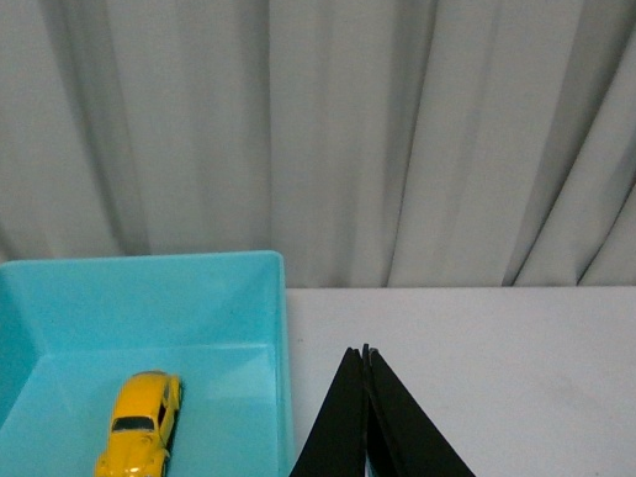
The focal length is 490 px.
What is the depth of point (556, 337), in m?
0.497
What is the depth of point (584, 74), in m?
0.429
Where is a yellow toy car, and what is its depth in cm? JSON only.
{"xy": [131, 467], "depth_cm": 33.2}
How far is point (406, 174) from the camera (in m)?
0.470
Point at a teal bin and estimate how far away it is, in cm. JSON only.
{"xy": [16, 387], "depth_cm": 41.5}
